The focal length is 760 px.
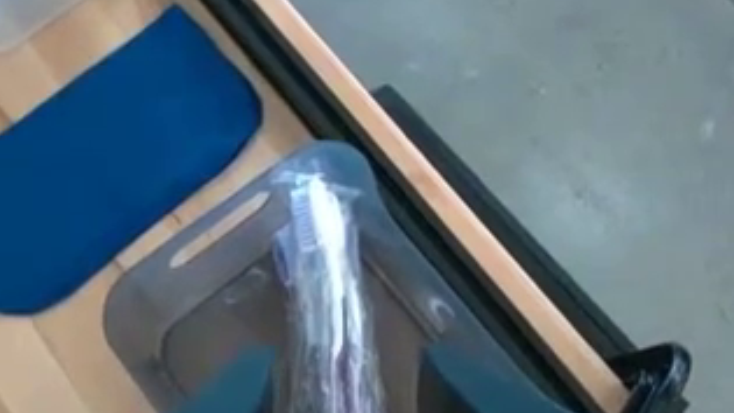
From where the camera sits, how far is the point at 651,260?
52.12 inches

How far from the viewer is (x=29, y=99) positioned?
424 mm

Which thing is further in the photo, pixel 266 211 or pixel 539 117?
pixel 539 117

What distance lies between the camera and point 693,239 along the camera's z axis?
4.421 ft

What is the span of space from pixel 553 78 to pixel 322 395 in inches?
46.90

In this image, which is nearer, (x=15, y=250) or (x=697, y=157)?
(x=15, y=250)

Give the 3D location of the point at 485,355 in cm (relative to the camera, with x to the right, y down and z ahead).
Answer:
(5.4, 6.9, 35.3)

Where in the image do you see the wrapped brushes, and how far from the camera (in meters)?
(339, 379), 0.333 meters

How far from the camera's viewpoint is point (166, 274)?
1.099 ft

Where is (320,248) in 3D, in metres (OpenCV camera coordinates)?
(-0.022, 0.019, 0.341)

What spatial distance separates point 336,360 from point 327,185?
0.078 meters

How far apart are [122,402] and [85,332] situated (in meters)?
0.042

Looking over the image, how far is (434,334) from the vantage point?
377 millimetres

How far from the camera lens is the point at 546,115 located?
1.403 meters

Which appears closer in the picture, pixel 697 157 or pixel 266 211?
pixel 266 211

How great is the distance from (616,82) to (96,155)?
3.952 feet

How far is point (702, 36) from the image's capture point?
4.924 ft

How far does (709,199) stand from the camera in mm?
1379
